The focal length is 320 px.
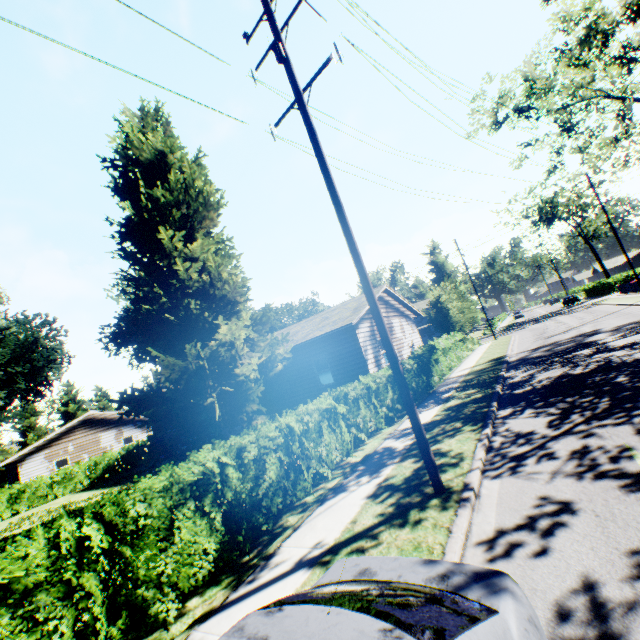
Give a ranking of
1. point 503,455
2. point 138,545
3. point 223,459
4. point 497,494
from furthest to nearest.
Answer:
point 503,455 → point 223,459 → point 497,494 → point 138,545

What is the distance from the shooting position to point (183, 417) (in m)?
15.6

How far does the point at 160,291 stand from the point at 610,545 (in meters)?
15.8

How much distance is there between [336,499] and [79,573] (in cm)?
464

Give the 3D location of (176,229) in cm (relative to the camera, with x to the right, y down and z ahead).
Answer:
(-738, -465, 1645)

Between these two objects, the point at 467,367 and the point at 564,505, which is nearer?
the point at 564,505

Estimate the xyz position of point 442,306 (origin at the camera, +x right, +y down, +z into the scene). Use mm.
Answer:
(10832, -1194, 28297)

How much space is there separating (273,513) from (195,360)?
9.29 metres

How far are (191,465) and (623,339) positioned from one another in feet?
59.0

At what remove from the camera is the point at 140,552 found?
15.6 ft

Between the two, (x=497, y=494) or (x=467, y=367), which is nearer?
(x=497, y=494)

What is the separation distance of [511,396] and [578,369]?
2.99m

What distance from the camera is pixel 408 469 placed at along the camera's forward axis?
745 cm

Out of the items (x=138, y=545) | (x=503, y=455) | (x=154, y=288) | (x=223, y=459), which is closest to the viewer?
(x=138, y=545)

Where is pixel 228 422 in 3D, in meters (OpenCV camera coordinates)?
(-4.12, 4.62, 14.41)

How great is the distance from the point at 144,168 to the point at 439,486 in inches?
804

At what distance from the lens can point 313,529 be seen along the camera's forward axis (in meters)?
6.10

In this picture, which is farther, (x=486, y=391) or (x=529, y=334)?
(x=529, y=334)

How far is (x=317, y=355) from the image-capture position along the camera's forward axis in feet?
56.6

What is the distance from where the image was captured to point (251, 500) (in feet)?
21.4

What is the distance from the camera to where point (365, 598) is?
2.04m

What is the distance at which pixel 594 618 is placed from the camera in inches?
116

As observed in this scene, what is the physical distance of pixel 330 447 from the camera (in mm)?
9180
